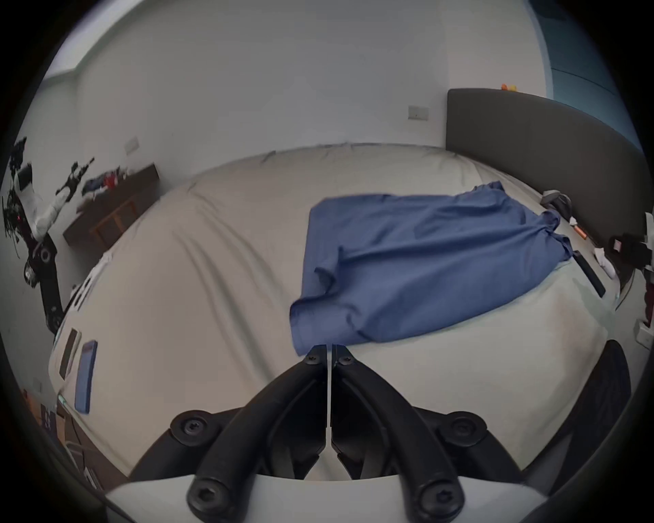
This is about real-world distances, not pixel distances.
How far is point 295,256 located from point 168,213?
2.080 feet

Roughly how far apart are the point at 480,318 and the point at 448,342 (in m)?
0.061

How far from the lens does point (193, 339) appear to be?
19.3 centimetres

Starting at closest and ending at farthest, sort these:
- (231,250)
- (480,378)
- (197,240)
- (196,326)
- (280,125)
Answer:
1. (480,378)
2. (196,326)
3. (231,250)
4. (197,240)
5. (280,125)

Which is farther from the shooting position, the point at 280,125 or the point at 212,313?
the point at 280,125

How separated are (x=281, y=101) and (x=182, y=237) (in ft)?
3.495

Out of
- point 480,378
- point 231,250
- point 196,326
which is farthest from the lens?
point 231,250

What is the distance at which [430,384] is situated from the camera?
0.145 m

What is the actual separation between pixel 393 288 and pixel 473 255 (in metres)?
0.170

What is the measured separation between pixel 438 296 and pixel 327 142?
1.237 metres

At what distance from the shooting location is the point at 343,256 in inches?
11.01

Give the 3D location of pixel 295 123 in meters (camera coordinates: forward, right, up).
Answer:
(1.008, -0.203, 0.880)

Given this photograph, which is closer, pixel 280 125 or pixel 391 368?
pixel 391 368

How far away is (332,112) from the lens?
0.990 metres

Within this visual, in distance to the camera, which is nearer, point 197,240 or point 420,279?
point 420,279

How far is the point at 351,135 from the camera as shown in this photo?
110.2 centimetres

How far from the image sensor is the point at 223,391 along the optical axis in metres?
0.148

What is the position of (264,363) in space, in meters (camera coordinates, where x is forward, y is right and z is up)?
(0.174, -0.064, -0.103)

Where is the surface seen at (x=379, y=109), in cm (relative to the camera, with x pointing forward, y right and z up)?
(99.0, 34.2, 101.1)

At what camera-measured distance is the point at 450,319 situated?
189mm

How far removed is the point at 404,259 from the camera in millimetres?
267

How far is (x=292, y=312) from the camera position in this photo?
0.720ft

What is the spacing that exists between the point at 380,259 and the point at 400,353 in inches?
5.41
